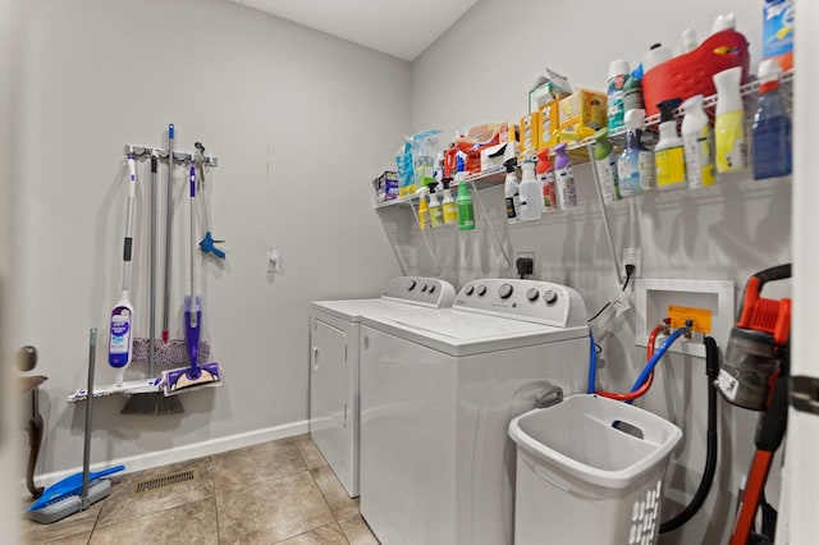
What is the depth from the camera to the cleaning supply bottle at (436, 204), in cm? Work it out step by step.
Edge pixels: (433, 182), (437, 225)
Physical size parallel to the image plane ~ 23.5 cm
Apparent size = sqrt((437 - 433)**2 + (225 - 182)**2) = 43 px
Focal length ~ 370 px
Depth = focal length * physical size / apparent size = 370 * 23.5 / 43 = 202.2 cm
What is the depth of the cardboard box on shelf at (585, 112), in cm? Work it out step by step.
Edge pixels: (581, 88), (581, 140)
Physical size parallel to the image plane ~ 18.3 cm
Apparent size = 140 - 88 = 52 px
Depth = focal length * physical size / apparent size = 370 * 18.3 / 52 = 130.2 cm
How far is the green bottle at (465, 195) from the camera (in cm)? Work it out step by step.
Edge pixels: (458, 151), (467, 230)
Physical size parallel to the image plane ~ 38.4 cm
Apparent size = sqrt((467 - 458)**2 + (230 - 151)**2) = 80 px
Depth = focal length * physical size / apparent size = 370 * 38.4 / 80 = 177.6 cm
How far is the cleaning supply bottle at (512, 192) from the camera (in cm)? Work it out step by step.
Edge pixels: (511, 159), (511, 220)
Physical size parallel to the image plane ~ 25.7 cm
Apparent size = 220 - 159 = 61 px
Depth = focal length * physical size / apparent size = 370 * 25.7 / 61 = 155.9 cm
